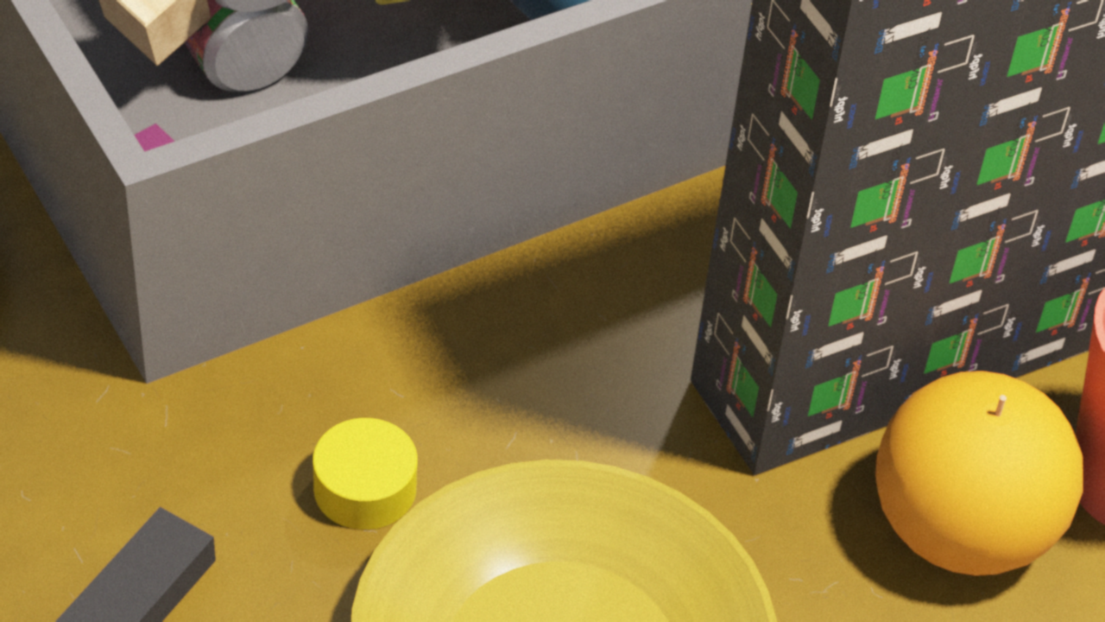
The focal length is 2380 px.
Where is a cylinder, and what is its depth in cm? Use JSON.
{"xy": [364, 473], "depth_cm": 95.4}
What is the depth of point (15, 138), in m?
1.071
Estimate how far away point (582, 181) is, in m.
1.061
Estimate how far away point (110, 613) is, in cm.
90.8
